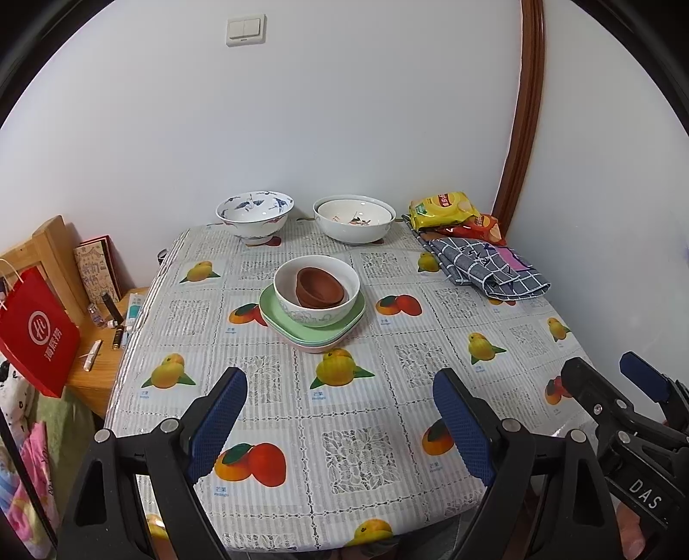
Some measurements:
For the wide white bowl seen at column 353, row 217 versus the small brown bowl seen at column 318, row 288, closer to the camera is the small brown bowl.
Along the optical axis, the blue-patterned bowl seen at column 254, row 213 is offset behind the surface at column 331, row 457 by 14.1 inches.
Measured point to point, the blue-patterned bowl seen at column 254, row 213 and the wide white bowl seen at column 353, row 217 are 10.1 inches apart.
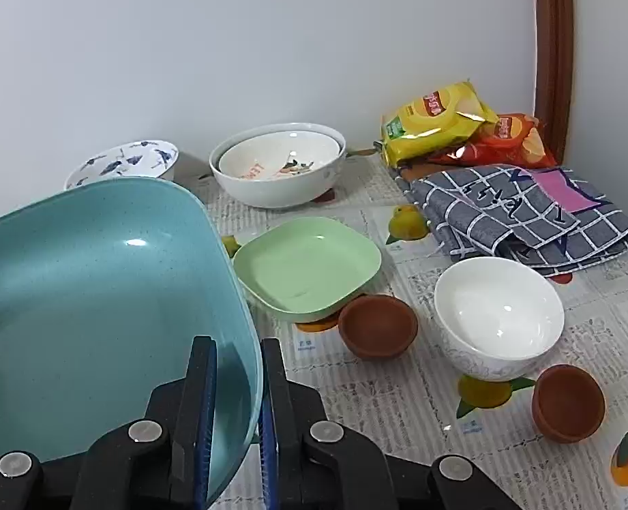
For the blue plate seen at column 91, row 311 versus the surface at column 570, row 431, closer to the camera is the blue plate seen at column 91, row 311.
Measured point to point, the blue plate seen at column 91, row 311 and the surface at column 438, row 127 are 21.6 inches apart.
